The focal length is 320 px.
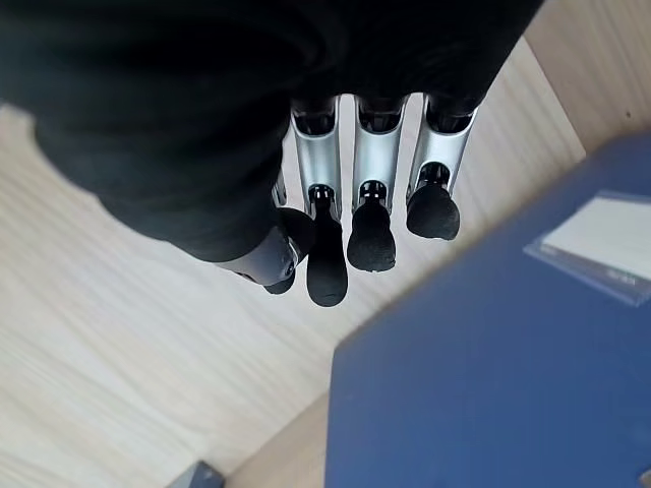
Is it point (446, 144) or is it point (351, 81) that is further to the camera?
point (446, 144)

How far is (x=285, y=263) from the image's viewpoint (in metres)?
0.10

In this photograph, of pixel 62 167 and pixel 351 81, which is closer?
pixel 62 167

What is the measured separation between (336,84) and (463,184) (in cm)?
26.6

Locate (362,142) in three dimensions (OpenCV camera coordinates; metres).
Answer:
(0.020, -0.045, 0.122)

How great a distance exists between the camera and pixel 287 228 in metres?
0.11

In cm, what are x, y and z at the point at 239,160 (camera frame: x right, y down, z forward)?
(-1.3, -1.8, 5.7)

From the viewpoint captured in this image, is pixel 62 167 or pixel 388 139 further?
pixel 388 139

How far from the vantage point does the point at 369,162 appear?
12.6 cm

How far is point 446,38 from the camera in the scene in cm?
6.5

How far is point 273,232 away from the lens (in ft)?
0.28

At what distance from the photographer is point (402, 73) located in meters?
0.07

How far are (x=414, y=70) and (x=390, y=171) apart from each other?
5.7cm

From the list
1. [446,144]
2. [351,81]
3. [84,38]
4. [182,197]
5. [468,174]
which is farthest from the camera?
[468,174]

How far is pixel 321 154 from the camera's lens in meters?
0.12

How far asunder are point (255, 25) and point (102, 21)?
0.067ft

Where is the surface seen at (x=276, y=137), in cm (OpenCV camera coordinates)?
(-0.7, -2.5, 6.4)

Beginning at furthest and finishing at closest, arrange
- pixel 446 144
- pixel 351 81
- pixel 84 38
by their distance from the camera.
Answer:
pixel 446 144 > pixel 351 81 > pixel 84 38

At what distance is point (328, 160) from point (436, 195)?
4.3 centimetres

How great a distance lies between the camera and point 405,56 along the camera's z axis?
69mm

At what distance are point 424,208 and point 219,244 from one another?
8.0 cm

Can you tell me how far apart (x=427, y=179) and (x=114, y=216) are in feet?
0.35

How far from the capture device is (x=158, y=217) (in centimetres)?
6.1
